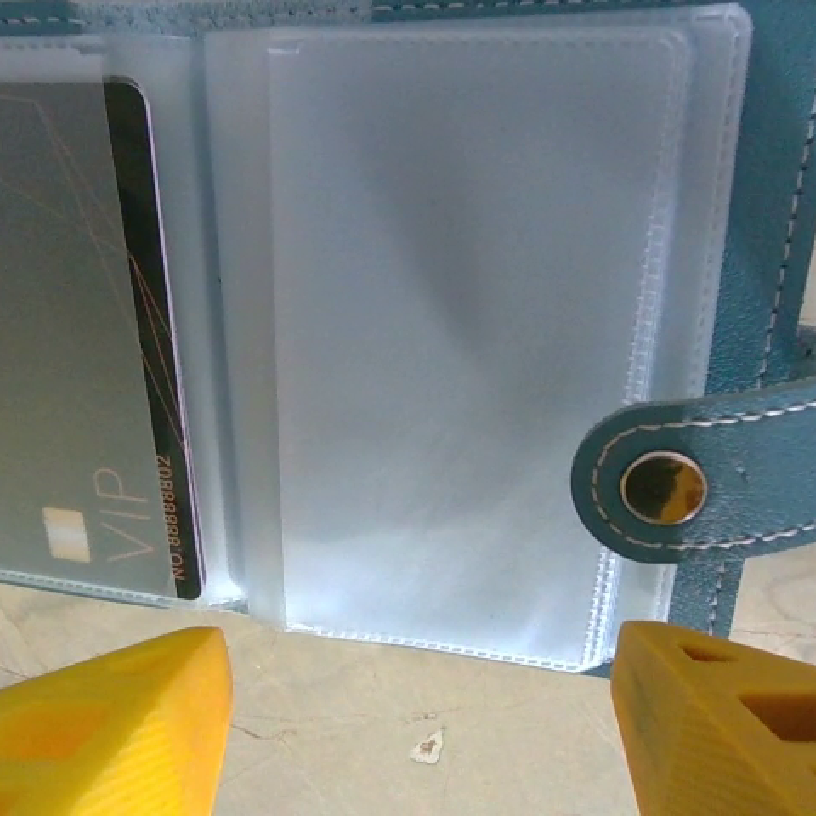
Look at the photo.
<question>Quick one: in the hand's frame, is the thin credit card at 26,306 up or down from the tool line, and how far?
(A) 4.0 cm up (B) 4.0 cm down</question>
<answer>(A)</answer>
<question>How far in the gripper's pointing direction does the thin credit card at 26,306 lie beyond the fingertips?
(A) 7.0 cm (B) 3.4 cm (C) 14.3 cm</question>
<answer>(B)</answer>
<question>Should the jaws be shifted right to match up with the thin credit card at 26,306?
(A) Yes (B) No</question>
<answer>(B)</answer>
